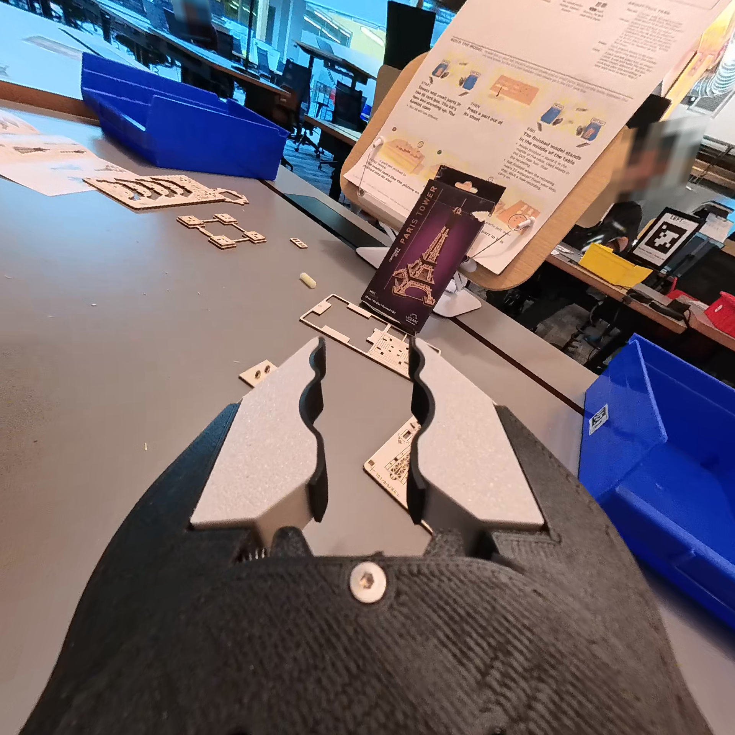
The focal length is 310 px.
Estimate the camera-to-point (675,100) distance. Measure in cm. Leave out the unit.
420.8
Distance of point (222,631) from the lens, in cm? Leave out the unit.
4.4
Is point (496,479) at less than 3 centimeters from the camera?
no
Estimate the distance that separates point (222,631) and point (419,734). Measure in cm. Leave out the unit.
2.9
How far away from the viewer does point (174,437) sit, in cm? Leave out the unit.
20.3
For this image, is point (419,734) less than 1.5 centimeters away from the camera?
no
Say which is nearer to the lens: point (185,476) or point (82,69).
point (185,476)
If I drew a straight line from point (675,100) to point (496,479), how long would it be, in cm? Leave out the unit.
692.5
